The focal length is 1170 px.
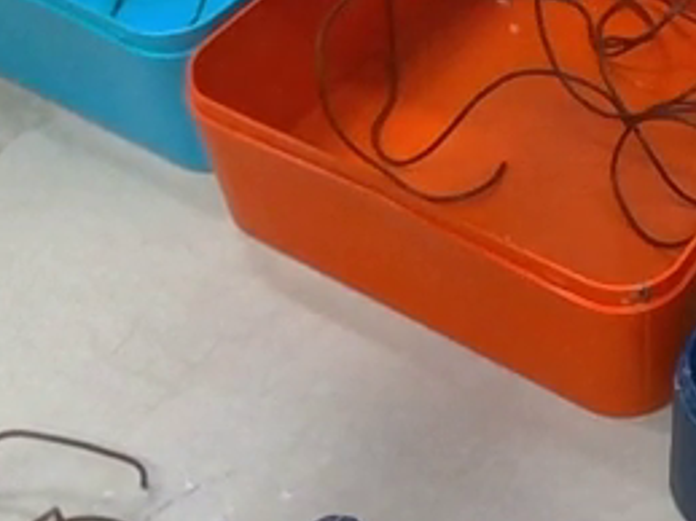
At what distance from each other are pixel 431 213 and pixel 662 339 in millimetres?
76

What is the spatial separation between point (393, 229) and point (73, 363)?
12.0 cm

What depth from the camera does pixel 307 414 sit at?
375mm

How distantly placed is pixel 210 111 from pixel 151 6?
0.493 ft

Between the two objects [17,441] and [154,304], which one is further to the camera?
[154,304]

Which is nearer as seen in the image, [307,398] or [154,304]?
[307,398]

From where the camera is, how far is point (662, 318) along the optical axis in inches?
12.38

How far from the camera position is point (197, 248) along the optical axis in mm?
432

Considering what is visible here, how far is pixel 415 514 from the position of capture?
0.342 metres

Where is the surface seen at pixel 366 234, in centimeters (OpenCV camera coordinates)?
(0.7, -0.7, 37.5)

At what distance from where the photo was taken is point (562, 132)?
0.436 m

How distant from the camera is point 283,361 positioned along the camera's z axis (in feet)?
1.280

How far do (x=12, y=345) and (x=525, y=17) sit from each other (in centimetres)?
23.1

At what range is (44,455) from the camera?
384 millimetres

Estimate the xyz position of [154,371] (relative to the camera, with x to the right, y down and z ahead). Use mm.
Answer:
(-61, 37, 398)

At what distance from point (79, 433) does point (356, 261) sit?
10.2 cm

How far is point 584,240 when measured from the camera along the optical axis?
0.398m

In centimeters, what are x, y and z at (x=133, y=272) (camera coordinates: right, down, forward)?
(-7.1, 0.6, 43.0)

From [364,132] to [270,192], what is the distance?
0.070 m

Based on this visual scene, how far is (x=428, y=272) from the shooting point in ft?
1.196
